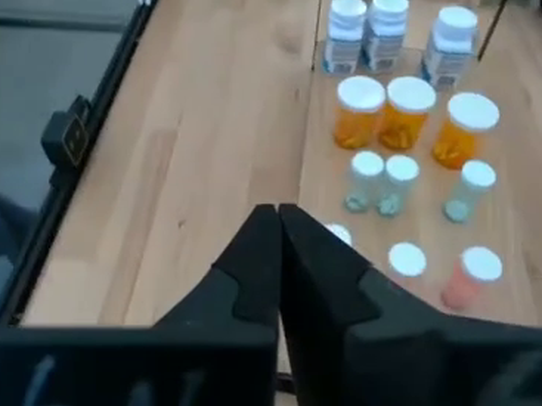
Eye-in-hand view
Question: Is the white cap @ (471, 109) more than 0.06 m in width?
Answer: no

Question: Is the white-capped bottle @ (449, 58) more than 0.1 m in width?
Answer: no

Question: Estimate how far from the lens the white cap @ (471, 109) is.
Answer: Its depth is about 0.436 m.

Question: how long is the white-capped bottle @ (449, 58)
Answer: 0.093 m or so.

